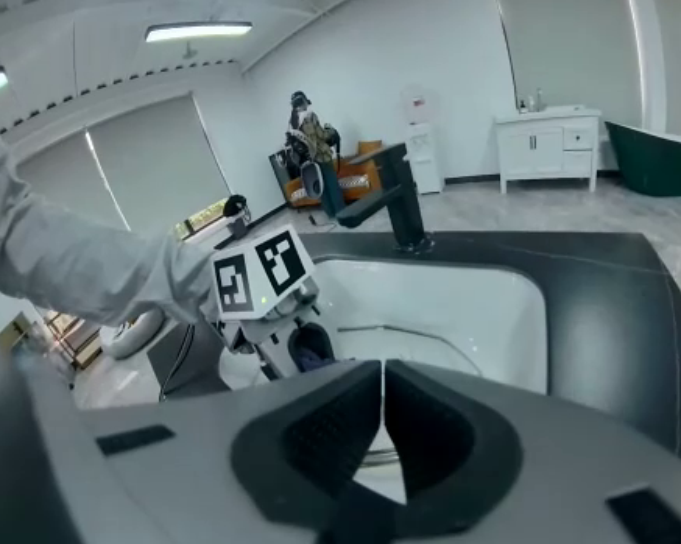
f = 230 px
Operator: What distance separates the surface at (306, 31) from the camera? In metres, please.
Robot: 2.367 m
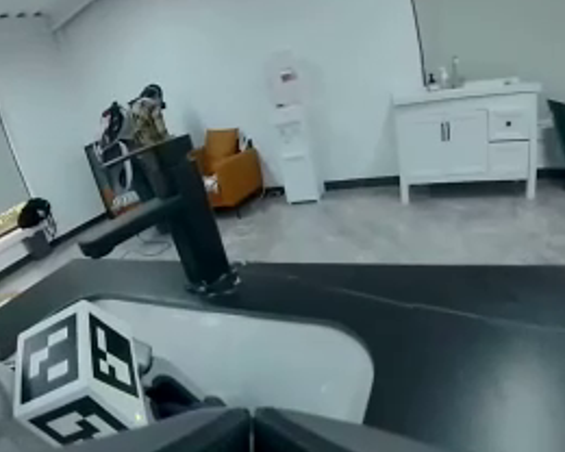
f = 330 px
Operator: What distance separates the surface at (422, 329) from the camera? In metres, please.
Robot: 0.255 m
